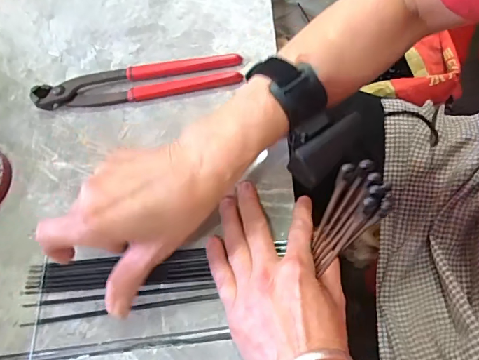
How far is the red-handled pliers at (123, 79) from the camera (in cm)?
41.8
